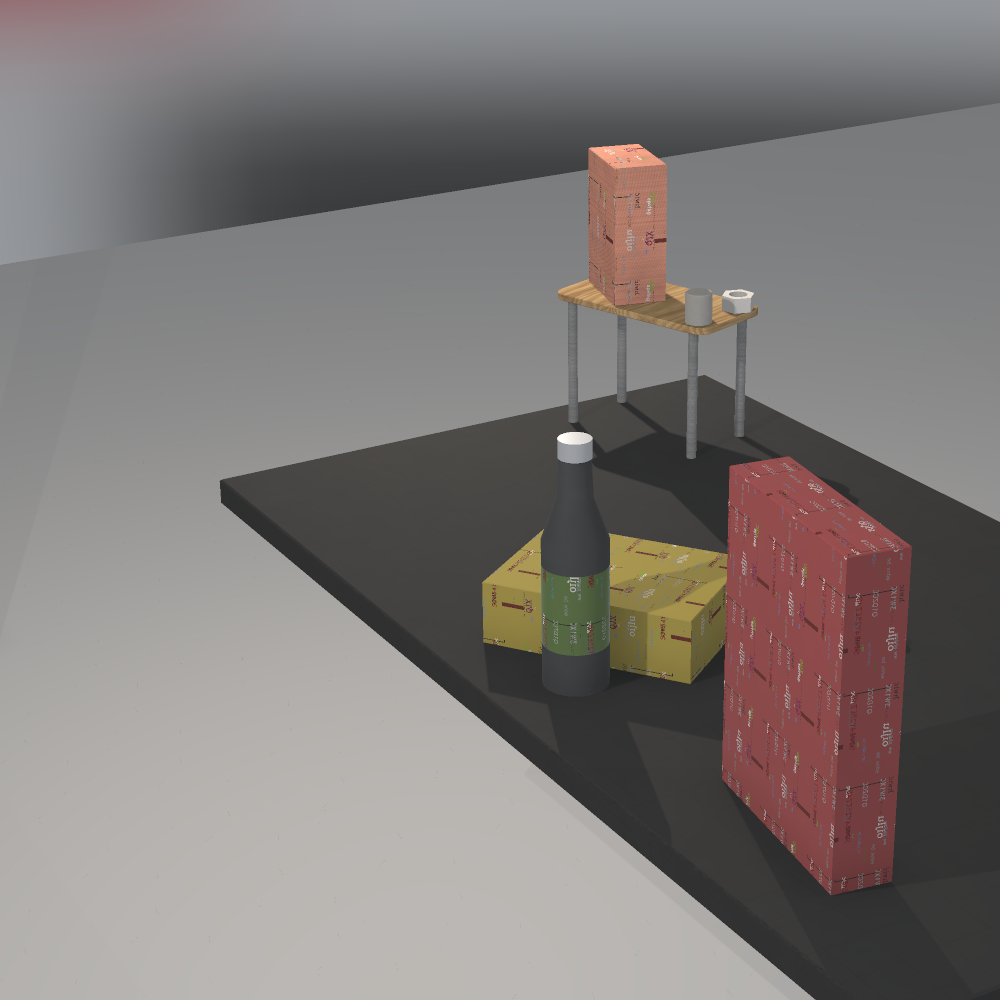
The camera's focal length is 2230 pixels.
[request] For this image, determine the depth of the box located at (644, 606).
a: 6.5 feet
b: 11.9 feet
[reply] a
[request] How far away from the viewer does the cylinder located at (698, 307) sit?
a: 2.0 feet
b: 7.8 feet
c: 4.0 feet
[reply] b
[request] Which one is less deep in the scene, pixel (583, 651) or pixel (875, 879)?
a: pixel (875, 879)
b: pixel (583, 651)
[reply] a
